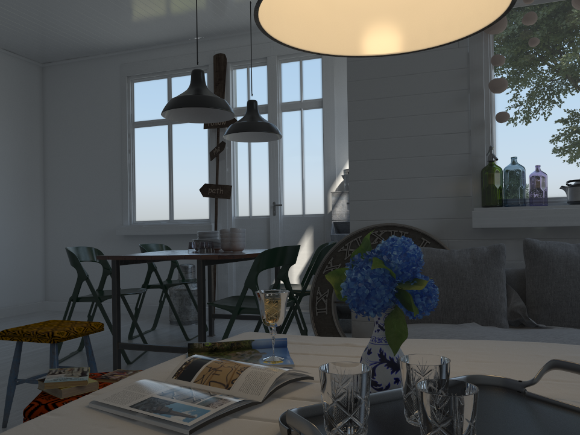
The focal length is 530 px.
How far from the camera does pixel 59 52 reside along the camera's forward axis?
298 inches

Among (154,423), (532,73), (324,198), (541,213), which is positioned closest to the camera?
(154,423)

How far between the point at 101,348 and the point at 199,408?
4.49 meters

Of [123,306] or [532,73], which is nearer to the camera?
[532,73]

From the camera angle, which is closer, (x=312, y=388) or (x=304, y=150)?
(x=312, y=388)

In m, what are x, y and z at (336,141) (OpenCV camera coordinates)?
(0.56, -0.91, 6.46)

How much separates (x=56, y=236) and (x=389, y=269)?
303 inches

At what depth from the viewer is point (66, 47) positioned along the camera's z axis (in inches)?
291

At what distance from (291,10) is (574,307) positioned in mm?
2363

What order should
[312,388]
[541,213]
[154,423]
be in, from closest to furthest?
[154,423] → [312,388] → [541,213]

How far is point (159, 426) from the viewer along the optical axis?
100cm

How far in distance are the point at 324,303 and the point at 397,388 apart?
276 cm

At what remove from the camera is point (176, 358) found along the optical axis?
1.56 metres

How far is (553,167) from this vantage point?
11.7 feet

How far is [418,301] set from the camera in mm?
1164

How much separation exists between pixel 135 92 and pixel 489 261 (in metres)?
5.90

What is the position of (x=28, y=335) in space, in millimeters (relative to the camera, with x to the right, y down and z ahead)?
(-1444, 653, 2942)

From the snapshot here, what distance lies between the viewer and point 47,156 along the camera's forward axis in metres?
7.98

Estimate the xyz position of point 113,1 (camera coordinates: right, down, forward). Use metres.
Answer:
(-1.95, -2.38, 5.96)

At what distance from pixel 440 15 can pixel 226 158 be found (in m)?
5.61

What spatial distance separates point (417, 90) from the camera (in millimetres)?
3827

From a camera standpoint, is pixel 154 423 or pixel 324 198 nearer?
pixel 154 423

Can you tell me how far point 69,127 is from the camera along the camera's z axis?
7860 millimetres
